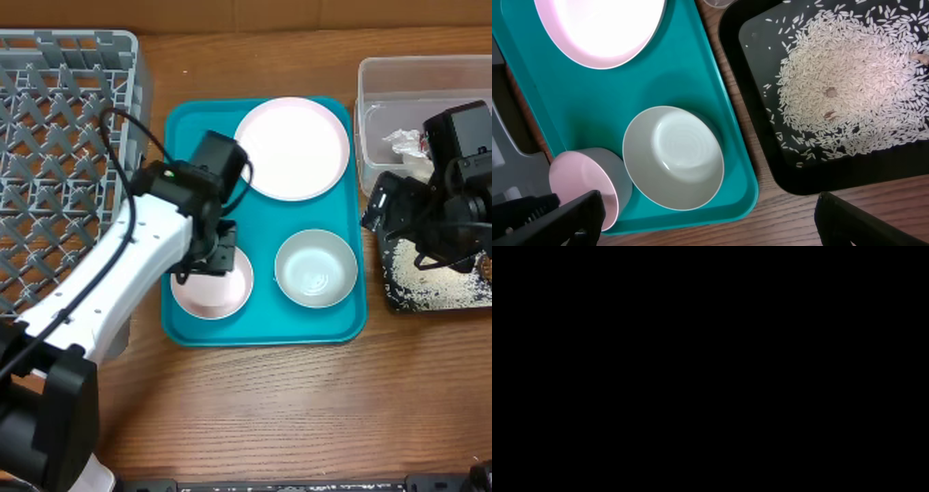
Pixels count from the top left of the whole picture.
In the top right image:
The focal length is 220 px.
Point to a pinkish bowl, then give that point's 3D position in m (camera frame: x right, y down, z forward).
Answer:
(582, 186), at (-0.200, 0.101, 0.348)

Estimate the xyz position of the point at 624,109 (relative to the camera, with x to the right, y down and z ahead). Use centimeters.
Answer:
(-11.4, -1.8, 29.9)

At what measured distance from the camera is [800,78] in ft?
0.719

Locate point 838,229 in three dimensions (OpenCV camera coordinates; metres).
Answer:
(0.047, 0.038, 0.078)

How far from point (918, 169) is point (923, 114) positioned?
0.168 feet

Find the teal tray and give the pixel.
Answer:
[727,137]

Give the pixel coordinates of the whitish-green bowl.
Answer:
[673,157]

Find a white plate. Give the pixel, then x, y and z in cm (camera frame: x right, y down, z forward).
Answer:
(602,31), at (-13.2, -11.3, 27.3)

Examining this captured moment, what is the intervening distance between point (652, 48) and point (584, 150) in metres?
0.170

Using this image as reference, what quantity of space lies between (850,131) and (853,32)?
0.093 meters

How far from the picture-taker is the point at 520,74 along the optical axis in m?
0.333

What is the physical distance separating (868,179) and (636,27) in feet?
0.927

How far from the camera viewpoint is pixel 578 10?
0.276 metres

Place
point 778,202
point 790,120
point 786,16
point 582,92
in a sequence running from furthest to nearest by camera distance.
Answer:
point 582,92 > point 778,202 > point 790,120 > point 786,16

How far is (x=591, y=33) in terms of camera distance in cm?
27.8

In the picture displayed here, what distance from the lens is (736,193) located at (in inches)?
10.84

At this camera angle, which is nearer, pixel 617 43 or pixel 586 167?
pixel 617 43

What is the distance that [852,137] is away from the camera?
218 mm

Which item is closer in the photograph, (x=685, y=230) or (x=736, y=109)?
(x=736, y=109)

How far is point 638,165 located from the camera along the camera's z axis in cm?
27.0

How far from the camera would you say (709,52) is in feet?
0.754
